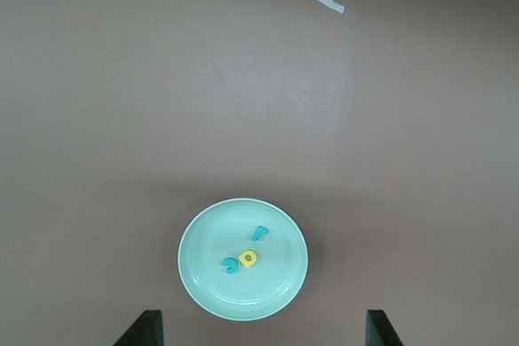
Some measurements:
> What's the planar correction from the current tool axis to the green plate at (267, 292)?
2.3 centimetres left, 14.1 centimetres down
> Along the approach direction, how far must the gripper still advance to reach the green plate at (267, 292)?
38.0 centimetres
